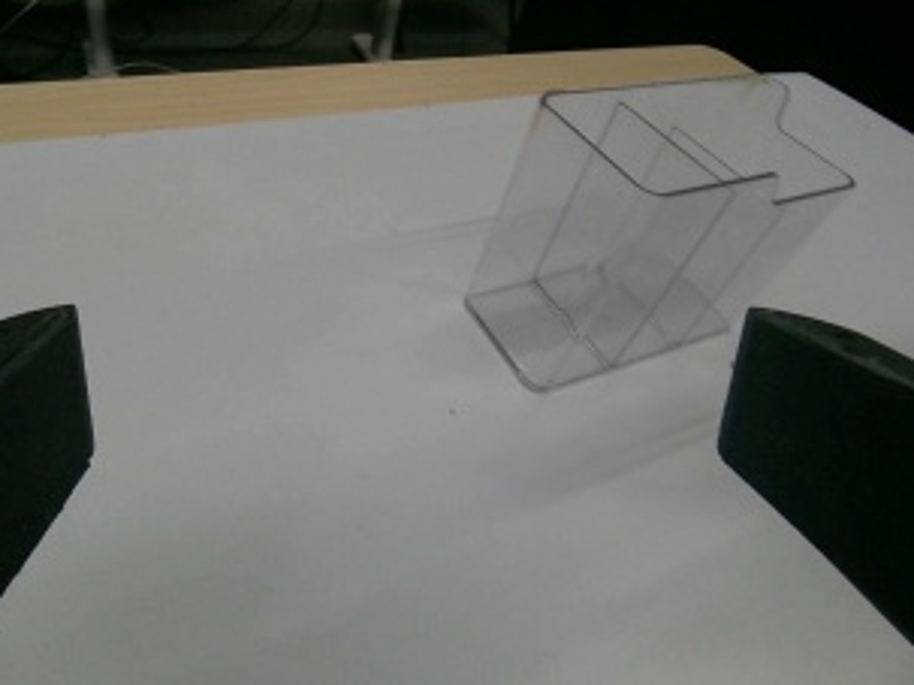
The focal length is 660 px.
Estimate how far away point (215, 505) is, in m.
0.22
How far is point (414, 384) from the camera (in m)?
0.27
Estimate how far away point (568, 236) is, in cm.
23.6
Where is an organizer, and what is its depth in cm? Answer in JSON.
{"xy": [671, 194], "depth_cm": 20.1}
